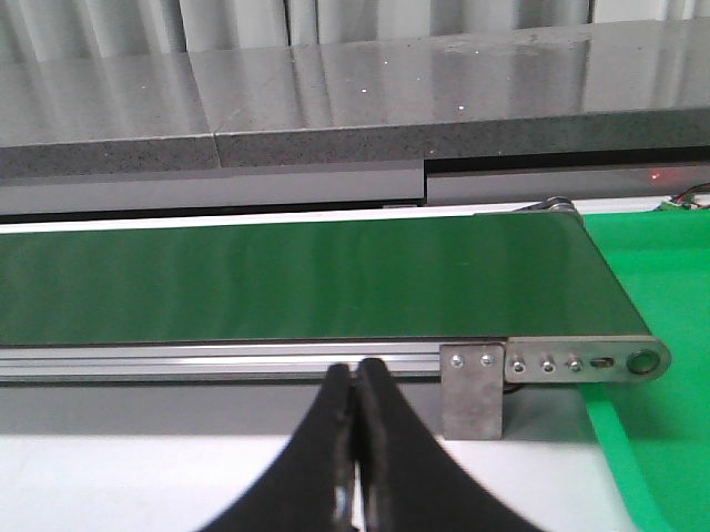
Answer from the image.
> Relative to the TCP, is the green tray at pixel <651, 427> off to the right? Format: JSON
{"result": true}
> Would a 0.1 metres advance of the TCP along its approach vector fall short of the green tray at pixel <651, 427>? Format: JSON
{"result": true}
